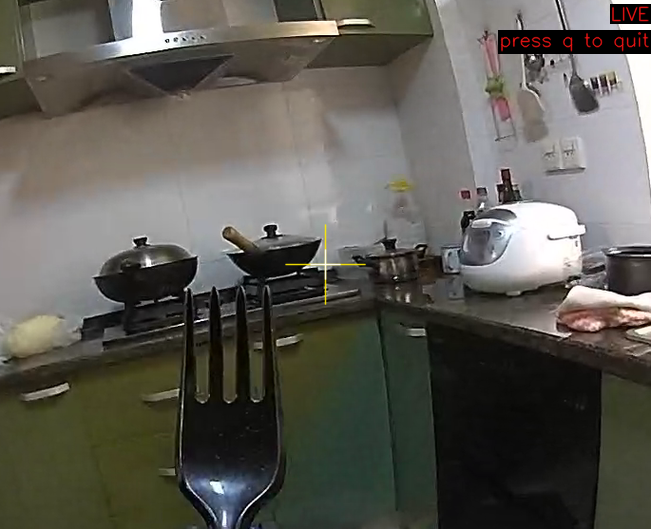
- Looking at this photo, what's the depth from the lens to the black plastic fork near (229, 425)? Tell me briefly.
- Its depth is about 0.5 ft.
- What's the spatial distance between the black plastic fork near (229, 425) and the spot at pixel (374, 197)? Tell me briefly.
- ~7.2 ft
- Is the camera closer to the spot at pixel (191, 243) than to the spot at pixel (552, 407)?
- Nope.
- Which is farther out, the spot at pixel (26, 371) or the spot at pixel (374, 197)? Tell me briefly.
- The spot at pixel (374, 197) is further away.
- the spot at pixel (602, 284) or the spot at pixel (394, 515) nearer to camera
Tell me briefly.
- The spot at pixel (602, 284), it seems.
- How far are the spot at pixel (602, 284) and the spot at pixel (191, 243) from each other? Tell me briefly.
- About 4.5 ft apart.
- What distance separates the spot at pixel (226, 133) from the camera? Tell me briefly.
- 6.9 ft.
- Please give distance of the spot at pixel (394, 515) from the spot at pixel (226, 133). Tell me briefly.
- Around 4.8 ft, point to point.
